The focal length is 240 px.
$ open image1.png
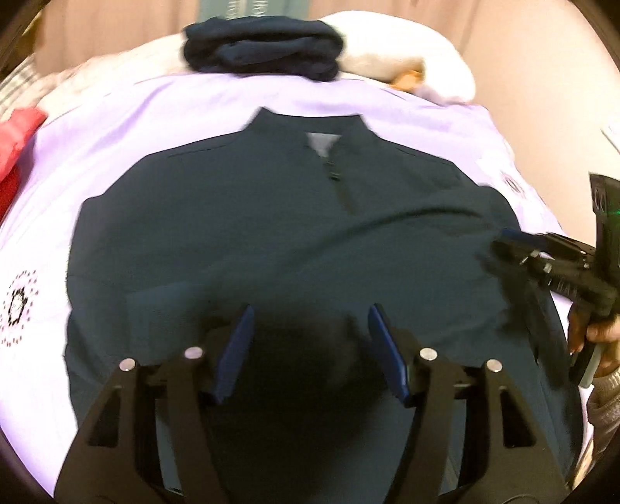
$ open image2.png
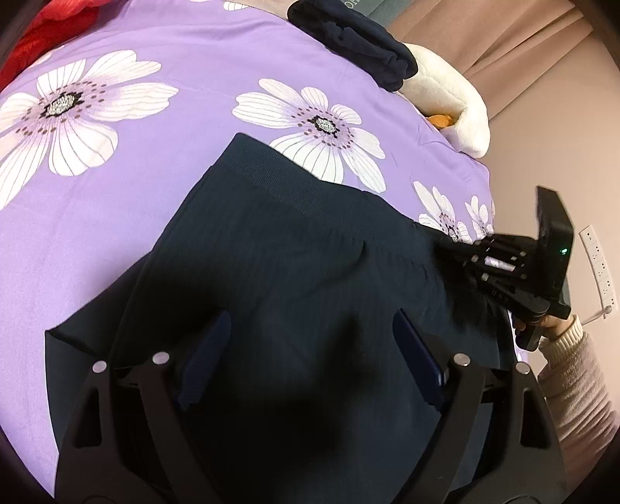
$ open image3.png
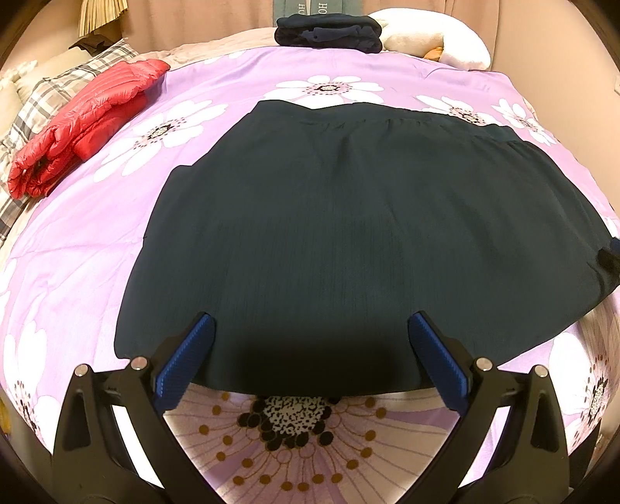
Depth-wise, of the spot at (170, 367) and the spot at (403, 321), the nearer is the spot at (170, 367).
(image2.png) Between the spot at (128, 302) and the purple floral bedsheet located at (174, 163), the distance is 4.4 inches.
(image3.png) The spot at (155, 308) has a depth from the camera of 4.3 inches.
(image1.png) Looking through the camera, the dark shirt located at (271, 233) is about 7.7 inches away.
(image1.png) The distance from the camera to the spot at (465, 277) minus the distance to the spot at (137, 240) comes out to 1.6 inches.
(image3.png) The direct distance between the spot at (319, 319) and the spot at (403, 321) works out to 1.7 inches.
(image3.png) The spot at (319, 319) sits 4.4 inches from the camera.
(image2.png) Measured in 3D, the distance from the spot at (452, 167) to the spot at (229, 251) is 26.9 inches.
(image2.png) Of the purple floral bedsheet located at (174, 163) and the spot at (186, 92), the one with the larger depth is the spot at (186, 92).
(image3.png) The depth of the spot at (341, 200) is 6.2 inches.
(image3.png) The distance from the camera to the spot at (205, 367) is 3.9 inches.
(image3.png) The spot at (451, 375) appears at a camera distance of 2.6 inches.
